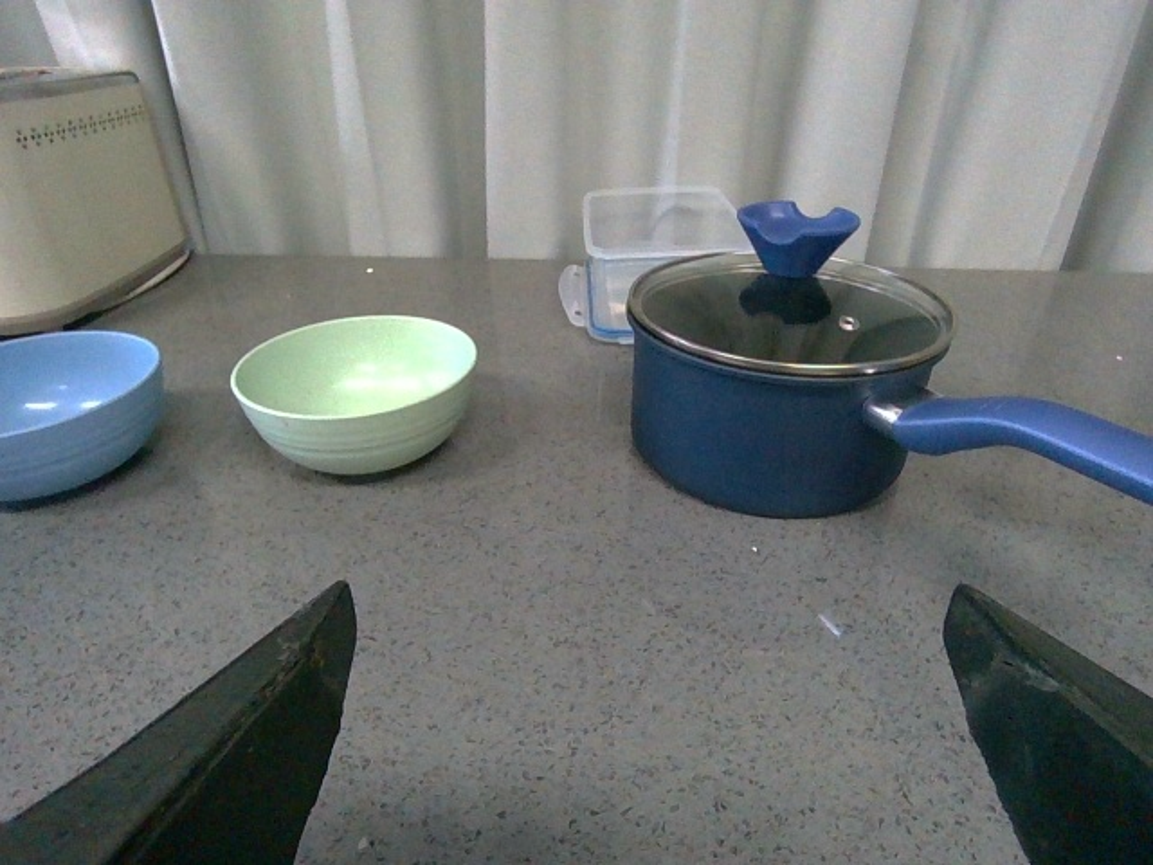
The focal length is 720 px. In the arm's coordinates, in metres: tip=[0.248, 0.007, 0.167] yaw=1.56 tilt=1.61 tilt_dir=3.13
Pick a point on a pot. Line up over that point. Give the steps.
Pot: at (766, 382)
Going straight down, the gripper lands: below the picture
Error right in the picture ~ 0.076 m
Error up in the picture ~ 0.225 m
Picture right, in the arm's axes = (cos(yaw), sin(yaw)) = (cos(1.56), sin(1.56)) = (0.011, 1.000)
Picture up, in the arm's axes = (-sin(yaw), cos(yaw)) = (-1.000, 0.011)
Move = error right * picture right + error up * picture up = 0.076 * (0.011, 1.000) + 0.225 * (-1.000, 0.011) = (-0.224, 0.078) m
Goal = tip + move = (0.248, 0.007) + (-0.224, 0.078) = (0.024, 0.085) m
Length of the move = sqrt((-0.224)**2 + 0.078**2) = 0.237 m
Lined up already (within 0.02 m)? 0.237 >= 0.02, so no
